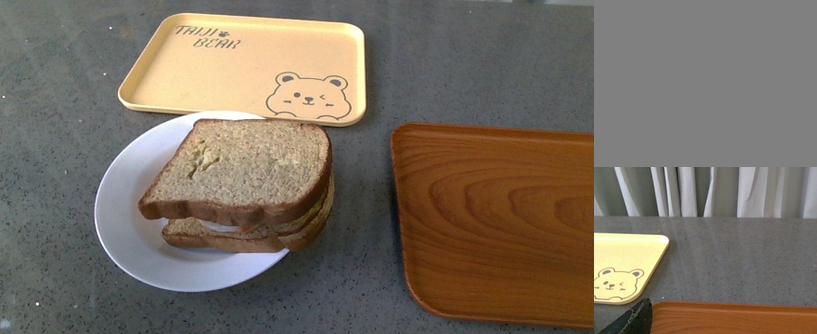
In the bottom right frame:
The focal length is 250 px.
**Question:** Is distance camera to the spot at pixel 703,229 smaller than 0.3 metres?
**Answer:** No

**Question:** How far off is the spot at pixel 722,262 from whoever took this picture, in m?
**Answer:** ~0.527 metres

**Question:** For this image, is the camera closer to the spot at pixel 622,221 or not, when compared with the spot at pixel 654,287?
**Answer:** No

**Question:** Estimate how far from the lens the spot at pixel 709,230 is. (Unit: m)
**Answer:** ~0.647 metres

